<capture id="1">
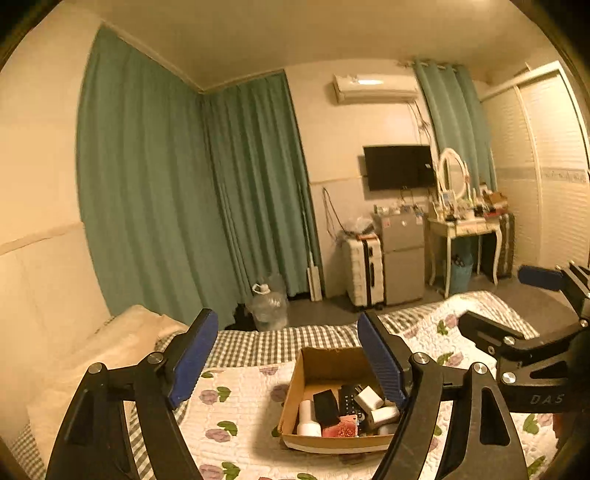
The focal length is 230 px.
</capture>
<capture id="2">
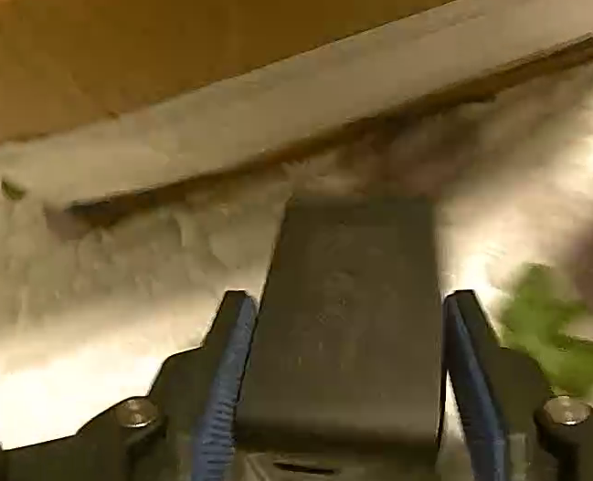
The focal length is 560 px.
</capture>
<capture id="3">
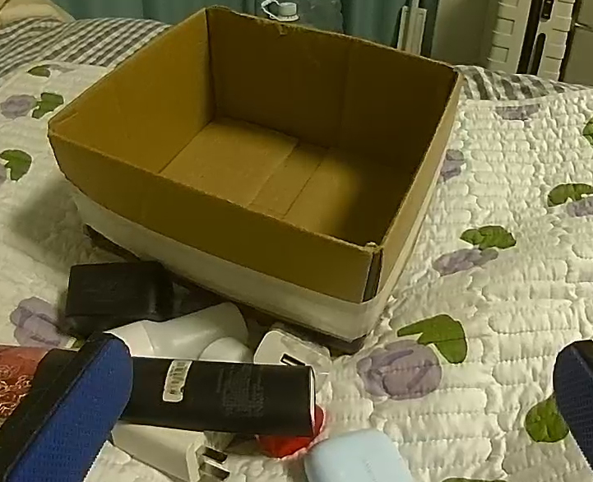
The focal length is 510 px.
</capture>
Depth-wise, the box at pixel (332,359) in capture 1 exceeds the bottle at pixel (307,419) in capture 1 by 0.3 feet.
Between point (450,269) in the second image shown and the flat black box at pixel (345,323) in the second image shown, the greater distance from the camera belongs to point (450,269) in the second image shown.
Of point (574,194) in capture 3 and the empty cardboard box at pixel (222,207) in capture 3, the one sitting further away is point (574,194) in capture 3.
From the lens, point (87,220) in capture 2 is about 0.6 feet away.
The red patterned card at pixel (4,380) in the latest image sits 0.8 feet from the camera.
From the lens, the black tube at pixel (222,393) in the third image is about 0.8 feet away.
